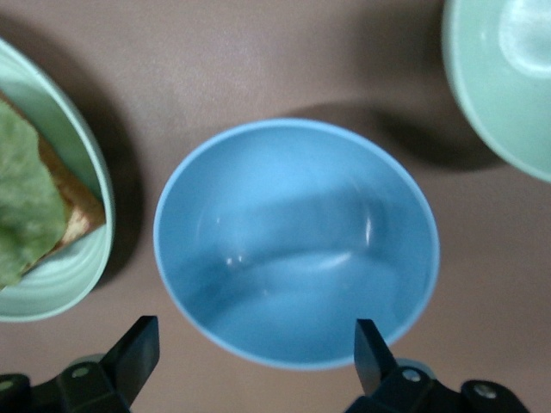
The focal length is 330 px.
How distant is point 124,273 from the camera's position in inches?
9.54

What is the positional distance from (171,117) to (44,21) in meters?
0.082

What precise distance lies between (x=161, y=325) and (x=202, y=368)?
0.051 m

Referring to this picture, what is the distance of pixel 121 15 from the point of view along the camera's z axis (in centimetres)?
17.6

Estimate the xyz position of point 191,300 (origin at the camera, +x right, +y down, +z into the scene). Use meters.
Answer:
(-0.047, 0.049, 0.180)

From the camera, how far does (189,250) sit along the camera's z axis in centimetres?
18.0

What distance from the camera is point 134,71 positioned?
0.186 m

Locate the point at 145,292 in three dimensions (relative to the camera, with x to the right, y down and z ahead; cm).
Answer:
(-9.8, 6.2, 24.7)

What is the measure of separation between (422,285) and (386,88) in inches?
4.04

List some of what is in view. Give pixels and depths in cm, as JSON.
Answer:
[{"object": "blue bowl", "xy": [296, 242], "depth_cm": 20.9}]

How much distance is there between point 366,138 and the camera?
0.188 m

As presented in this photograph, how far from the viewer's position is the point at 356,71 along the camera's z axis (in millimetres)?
174

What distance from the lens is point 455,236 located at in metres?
0.204

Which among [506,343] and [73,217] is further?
[506,343]

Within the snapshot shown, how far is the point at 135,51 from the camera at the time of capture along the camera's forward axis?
0.182 metres

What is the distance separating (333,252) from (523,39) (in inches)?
5.54

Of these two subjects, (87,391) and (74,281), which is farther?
(74,281)

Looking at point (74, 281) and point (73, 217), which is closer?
point (73, 217)
